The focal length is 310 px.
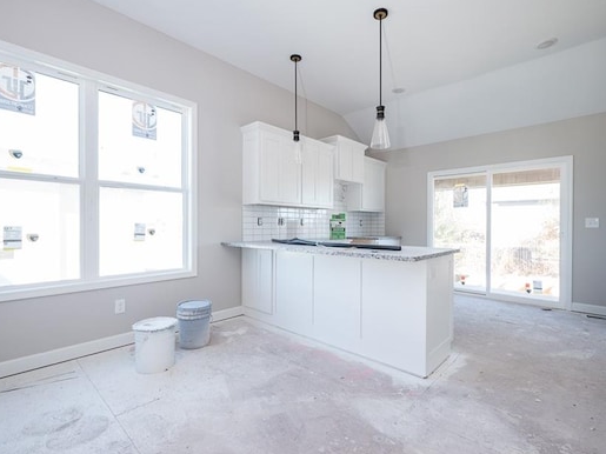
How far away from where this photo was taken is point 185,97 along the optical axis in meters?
3.41

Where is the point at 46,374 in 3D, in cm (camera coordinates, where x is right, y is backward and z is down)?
(-198, -241, 114)

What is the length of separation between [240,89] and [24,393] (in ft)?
11.7

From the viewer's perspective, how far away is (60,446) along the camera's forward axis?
164cm

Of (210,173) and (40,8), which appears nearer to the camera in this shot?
(40,8)

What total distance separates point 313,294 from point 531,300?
345cm

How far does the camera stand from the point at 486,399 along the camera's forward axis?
2036 mm

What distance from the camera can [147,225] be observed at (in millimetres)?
3242

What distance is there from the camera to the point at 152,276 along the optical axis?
3.16m

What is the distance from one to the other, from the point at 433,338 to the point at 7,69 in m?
3.96

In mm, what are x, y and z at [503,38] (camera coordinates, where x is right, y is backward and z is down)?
(2059, -3146, -1943)

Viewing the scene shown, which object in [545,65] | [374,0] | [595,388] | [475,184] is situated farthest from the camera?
[475,184]

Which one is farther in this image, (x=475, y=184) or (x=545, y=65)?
(x=475, y=184)

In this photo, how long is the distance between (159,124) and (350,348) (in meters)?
3.01

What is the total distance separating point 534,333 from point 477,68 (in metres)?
3.14

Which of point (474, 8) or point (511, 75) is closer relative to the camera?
point (474, 8)

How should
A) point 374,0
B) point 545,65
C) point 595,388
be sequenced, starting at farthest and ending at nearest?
point 545,65
point 374,0
point 595,388

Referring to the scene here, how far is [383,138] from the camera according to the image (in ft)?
8.99

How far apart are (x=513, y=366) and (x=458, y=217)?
3.02 meters

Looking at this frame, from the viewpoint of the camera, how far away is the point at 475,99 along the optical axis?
4262 mm

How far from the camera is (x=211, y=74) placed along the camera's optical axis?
11.9ft

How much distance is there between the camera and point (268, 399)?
205cm

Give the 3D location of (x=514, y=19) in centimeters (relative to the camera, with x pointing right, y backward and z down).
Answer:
(198, -286, -194)
